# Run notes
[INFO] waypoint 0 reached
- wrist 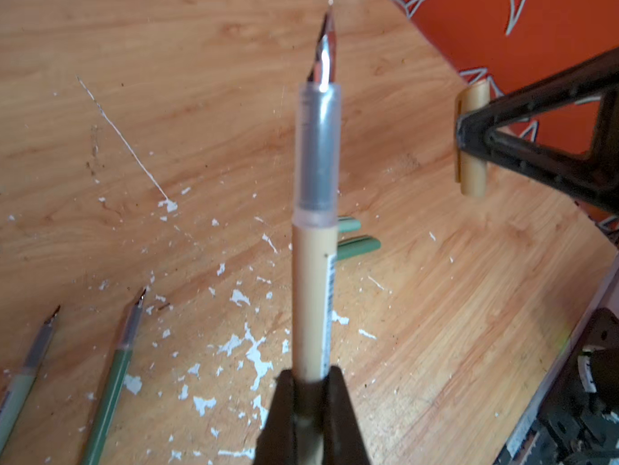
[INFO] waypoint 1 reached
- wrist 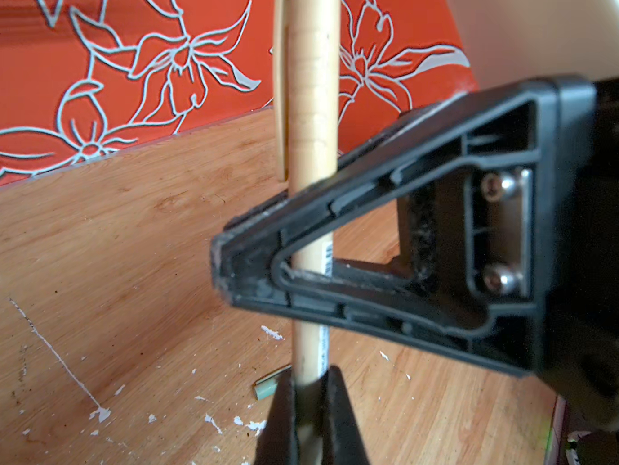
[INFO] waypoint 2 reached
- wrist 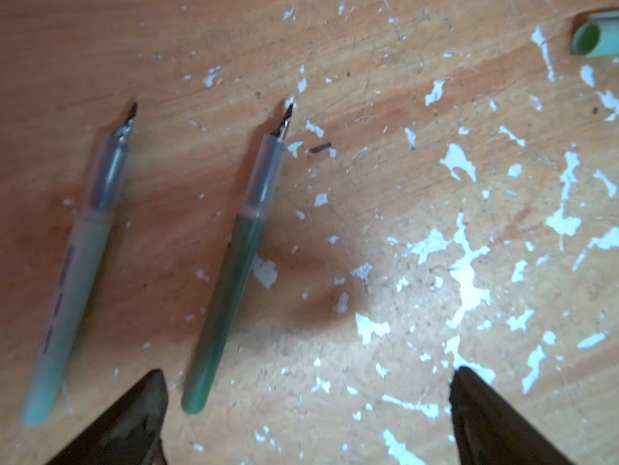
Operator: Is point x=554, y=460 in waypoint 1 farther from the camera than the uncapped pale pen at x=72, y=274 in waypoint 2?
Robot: yes
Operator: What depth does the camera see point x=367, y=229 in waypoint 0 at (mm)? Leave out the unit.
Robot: 349
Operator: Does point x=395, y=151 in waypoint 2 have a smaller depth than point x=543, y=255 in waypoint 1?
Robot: no
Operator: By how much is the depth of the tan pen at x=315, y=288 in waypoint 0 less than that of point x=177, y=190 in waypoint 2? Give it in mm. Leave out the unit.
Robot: 41
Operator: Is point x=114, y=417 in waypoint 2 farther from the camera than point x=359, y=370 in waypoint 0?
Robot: no
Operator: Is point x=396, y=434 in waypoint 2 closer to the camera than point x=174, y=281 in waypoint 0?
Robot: yes
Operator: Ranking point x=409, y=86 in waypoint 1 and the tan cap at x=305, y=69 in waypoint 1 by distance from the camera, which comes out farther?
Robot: point x=409, y=86 in waypoint 1
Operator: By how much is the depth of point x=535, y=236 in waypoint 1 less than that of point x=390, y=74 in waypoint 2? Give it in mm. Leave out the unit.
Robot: 55
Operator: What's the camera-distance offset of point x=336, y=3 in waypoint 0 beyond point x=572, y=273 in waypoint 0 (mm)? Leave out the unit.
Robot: 96
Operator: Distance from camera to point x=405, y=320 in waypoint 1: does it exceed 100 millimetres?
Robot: no
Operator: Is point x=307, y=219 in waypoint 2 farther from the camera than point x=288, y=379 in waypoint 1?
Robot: yes
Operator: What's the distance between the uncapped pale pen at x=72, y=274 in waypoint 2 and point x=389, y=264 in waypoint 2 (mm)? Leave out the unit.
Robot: 125
